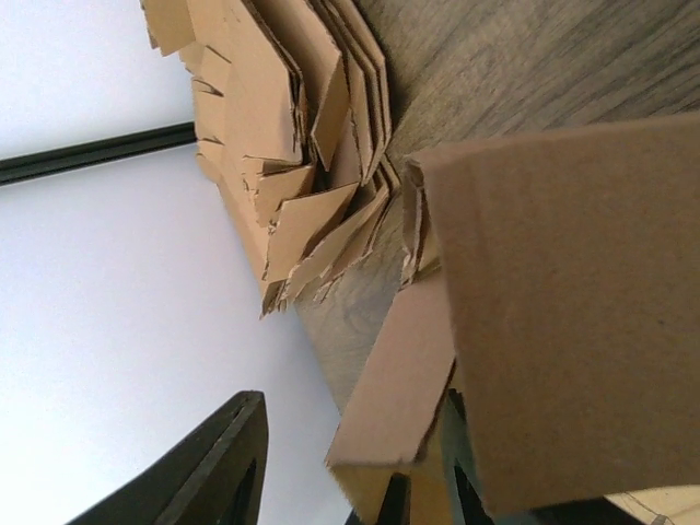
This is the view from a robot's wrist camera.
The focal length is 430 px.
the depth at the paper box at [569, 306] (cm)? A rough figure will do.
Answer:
6 cm
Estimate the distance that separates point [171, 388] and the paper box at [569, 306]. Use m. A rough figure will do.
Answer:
0.73 m
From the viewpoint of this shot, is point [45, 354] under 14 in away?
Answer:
no
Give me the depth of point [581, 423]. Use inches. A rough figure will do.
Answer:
2 in
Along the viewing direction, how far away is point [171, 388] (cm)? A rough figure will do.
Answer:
69 cm
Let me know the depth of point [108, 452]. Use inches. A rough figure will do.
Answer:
25 in
